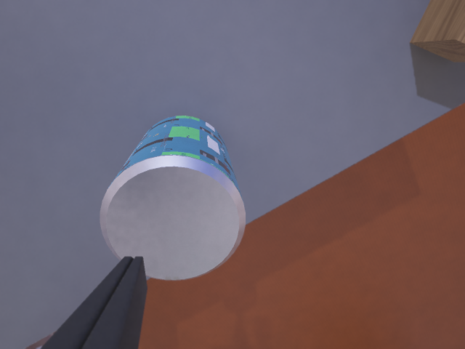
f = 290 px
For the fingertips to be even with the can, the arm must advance 3.9 centimeters.
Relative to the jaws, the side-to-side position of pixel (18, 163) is 13.8 centimeters to the left.
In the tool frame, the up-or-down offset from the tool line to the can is 0.9 centimeters up.
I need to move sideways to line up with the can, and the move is 0.8 centimeters to the right.
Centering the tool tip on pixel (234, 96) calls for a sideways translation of 3.6 centimeters to the right.
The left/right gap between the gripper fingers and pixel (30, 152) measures 12.6 centimeters to the left.
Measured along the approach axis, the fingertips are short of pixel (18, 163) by 13.3 centimeters.
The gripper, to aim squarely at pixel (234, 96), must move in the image up.
